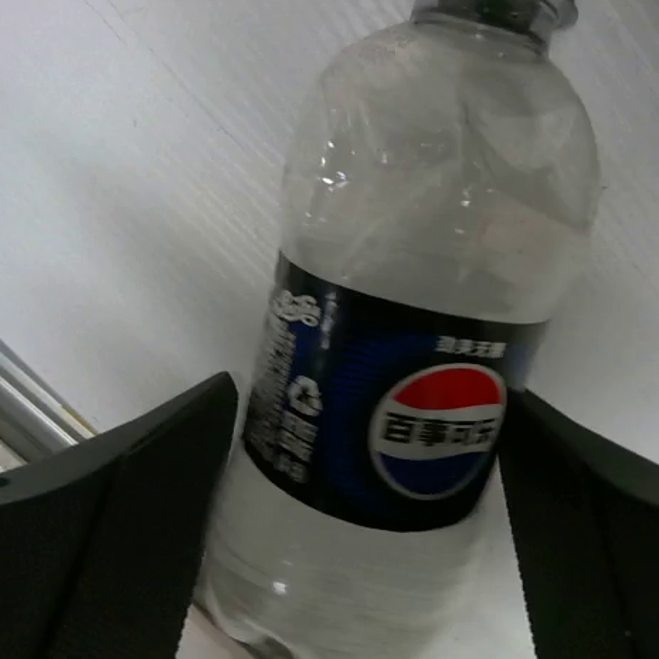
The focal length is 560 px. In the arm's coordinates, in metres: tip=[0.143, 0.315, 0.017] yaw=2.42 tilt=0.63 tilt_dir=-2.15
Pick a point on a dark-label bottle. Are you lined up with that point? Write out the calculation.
Dark-label bottle: pixel (394, 406)
Spot straight below the gripper: (363, 389)
Gap right in the image ≈ 0.013 m
Gap up in the image ≈ 0.018 m (measured in the arm's xy plane; from this camera angle, the point appears below the landing spot)
Image right, in the arm's axes = (cos(yaw), sin(yaw)) = (cos(2.42), sin(2.42)) = (-0.751, 0.661)
Image up, in the arm's axes = (-sin(yaw), cos(yaw)) = (-0.661, -0.751)
Move = gap right · image right + gap up · image up = 0.013 · (-0.751, 0.661) + 0.018 · (-0.661, -0.751) = (-0.022, -0.005) m
Target = tip + move = (0.143, 0.315) + (-0.022, -0.005) = (0.121, 0.310) m
Length of the move = √((-0.022)² + (-0.005)²) = 0.023 m
Lined up (within 0.02 m)? 0.023 ≥ 0.02, so no
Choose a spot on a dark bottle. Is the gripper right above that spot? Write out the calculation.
Dark bottle: pixel (430, 165)
Spot straight below the gripper: (363, 389)
Gap right in the image ≈ 0.018 m
Gap up in the image ≈ 0.057 m
Image right, in the arm's axes = (cos(yaw), sin(yaw)) = (cos(2.42), sin(2.42)) = (-0.751, 0.661)
Image up, in the arm's axes = (-sin(yaw), cos(yaw)) = (-0.661, -0.751)
Move = gap right · image right + gap up · image up = 0.018 · (-0.751, 0.661) + 0.057 · (-0.661, -0.751) = (-0.051, -0.031) m
Target = tip + move = (0.143, 0.315) + (-0.051, -0.031) = (0.092, 0.284) m
Length of the move = √((-0.051)² + (-0.031)²) = 0.060 m
Lined up (within 0.02 m)? 0.060 ≥ 0.02, so no
